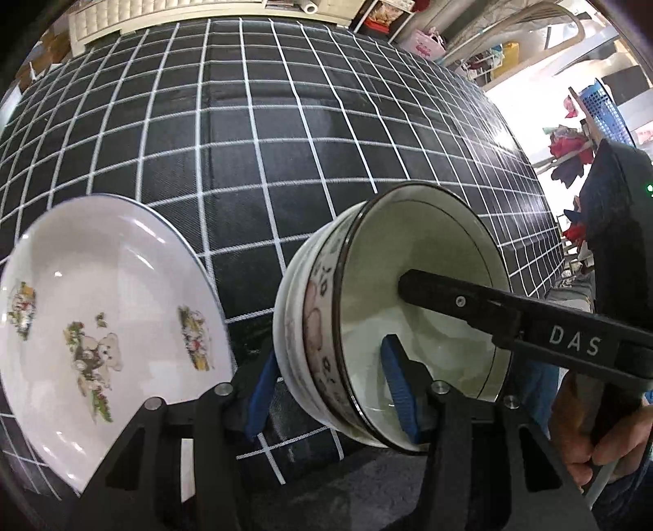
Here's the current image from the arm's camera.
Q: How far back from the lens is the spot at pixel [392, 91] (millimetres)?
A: about 284 mm
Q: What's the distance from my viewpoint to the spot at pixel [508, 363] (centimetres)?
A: about 11.0 cm
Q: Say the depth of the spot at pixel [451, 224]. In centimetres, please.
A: about 11.9 cm
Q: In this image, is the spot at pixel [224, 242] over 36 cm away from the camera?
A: no
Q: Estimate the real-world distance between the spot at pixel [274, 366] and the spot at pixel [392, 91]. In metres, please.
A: about 0.373 m
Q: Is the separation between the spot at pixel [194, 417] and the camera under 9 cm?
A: yes
